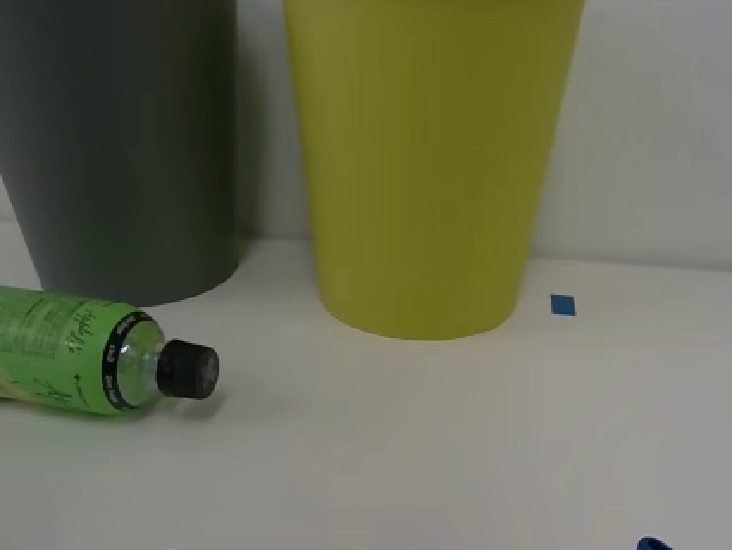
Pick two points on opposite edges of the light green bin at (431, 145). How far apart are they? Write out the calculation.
Real size ≈ 16.8 cm
Edges: (300, 147), (547, 164)
Size in the image = √((547 - 300)² + (164 - 147)²) = 248 px
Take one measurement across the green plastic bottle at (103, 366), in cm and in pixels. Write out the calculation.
Real size ≈ 6.4 cm
Edges: (97, 416), (113, 301)
Size in the image = √((113 - 97)² + (416 - 301)²) = 116 px
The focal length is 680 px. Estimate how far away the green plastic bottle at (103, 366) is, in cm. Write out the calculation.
Distance = focal length · real size / size in the image = 680 · 6.4 / 116 = 37.5 cm
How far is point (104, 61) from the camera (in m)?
0.410
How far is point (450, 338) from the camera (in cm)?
48.5
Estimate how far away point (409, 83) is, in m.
0.382
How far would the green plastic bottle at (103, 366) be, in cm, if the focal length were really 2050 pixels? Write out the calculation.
Distance = focal length · real size / size in the image = 2050 · 6.4 / 116 = 113.1 cm
